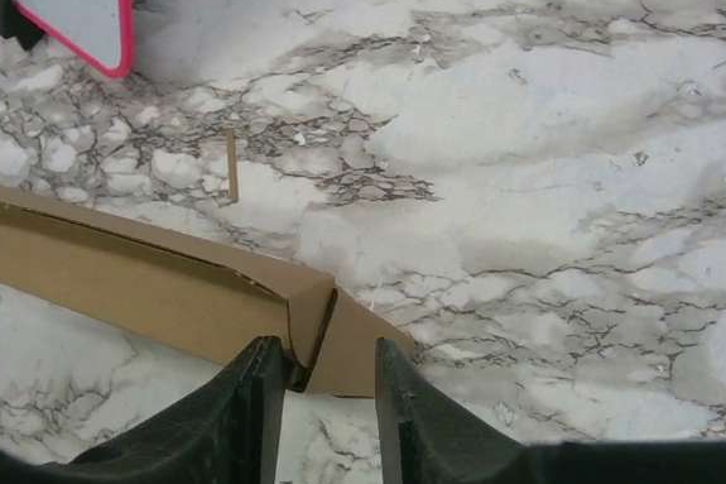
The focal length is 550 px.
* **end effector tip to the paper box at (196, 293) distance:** 1.9 in.
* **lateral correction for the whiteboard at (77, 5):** Left.
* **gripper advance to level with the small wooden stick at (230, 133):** 8.2 in.
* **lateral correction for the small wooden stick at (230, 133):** 2.6 in left.
